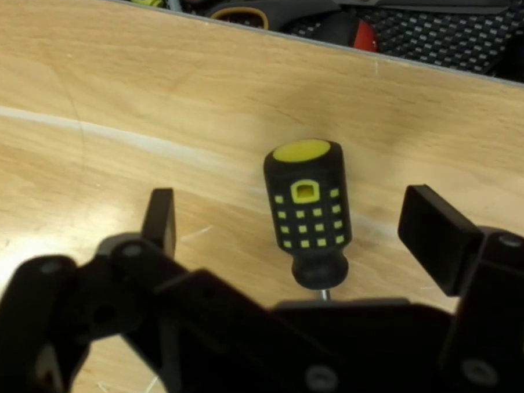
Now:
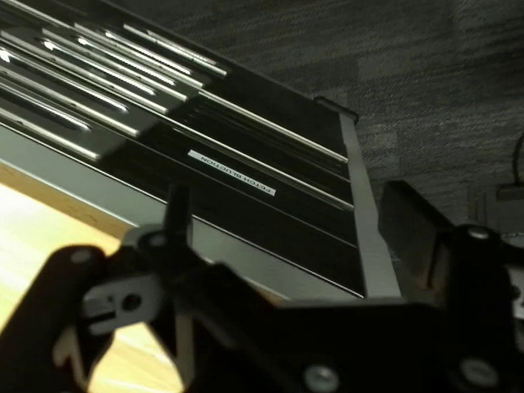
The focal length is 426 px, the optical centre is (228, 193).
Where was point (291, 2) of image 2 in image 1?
hidden
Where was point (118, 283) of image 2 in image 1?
on the gripper
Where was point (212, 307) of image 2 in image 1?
on the gripper
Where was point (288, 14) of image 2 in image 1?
hidden
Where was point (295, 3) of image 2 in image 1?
hidden
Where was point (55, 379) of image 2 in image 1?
on the gripper
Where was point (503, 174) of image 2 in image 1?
out of view
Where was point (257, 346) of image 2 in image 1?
on the gripper
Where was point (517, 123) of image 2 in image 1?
out of view
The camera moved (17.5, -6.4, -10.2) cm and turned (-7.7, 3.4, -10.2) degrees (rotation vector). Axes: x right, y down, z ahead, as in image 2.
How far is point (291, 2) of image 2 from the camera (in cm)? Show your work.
Match in image 1: hidden, so can't triangulate
Estimated depth ≈ 112.1 cm
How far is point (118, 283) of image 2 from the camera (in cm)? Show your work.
Match in image 1: it moves with the camera, so can't triangulate
Estimated depth ≈ 10.3 cm
